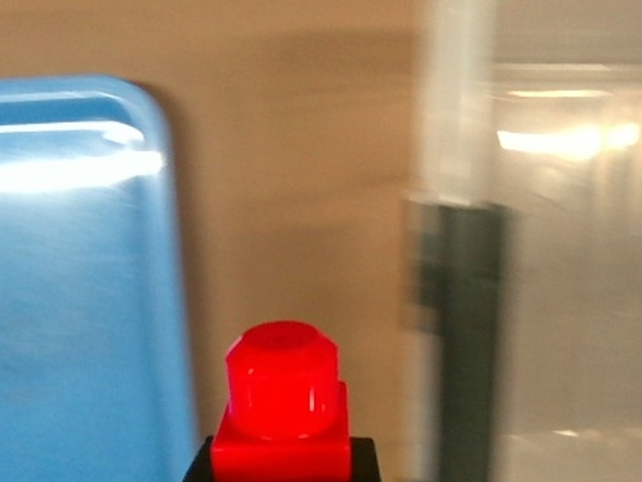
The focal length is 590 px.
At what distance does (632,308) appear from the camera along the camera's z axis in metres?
0.404

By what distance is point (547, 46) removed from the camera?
0.334m

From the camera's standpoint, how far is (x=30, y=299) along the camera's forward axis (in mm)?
396

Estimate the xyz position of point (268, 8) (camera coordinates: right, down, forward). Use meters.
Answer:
(-0.033, -0.145, 0.372)

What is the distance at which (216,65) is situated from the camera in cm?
37.6

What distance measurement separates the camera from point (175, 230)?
1.262 feet

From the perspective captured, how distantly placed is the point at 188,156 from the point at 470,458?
0.253 metres

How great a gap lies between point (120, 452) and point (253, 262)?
0.557 ft

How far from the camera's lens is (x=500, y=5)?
266mm

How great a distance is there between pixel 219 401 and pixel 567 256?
10.26 inches

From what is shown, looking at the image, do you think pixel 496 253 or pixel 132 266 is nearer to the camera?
pixel 496 253

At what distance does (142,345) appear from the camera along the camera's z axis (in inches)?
15.80

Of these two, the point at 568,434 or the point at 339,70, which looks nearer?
the point at 339,70

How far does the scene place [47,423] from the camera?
0.408 m

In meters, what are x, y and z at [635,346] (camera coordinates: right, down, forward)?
(0.223, 0.075, 0.408)

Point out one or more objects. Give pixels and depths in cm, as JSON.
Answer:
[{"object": "red block", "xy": [280, 469], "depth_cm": 12.6}]

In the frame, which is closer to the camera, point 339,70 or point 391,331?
point 339,70

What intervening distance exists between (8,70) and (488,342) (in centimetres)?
33.4
